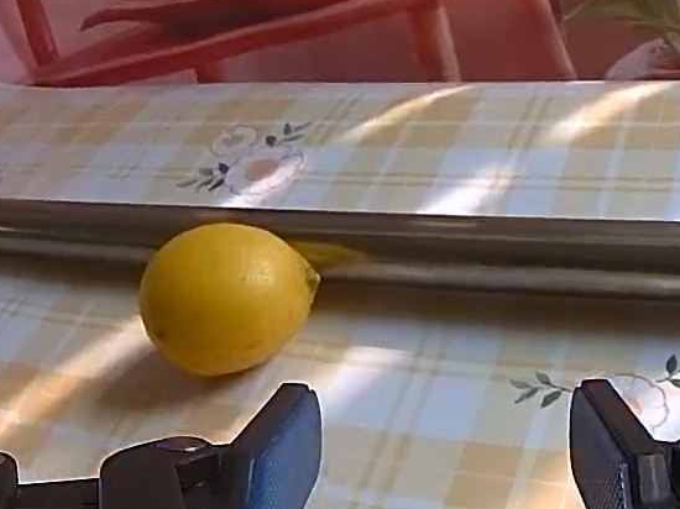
Input: Not the length, the width: how wide is the lemon at (228,294)? Report lengths in metres. Tell me briefly.
Output: Around 0.058 m across.
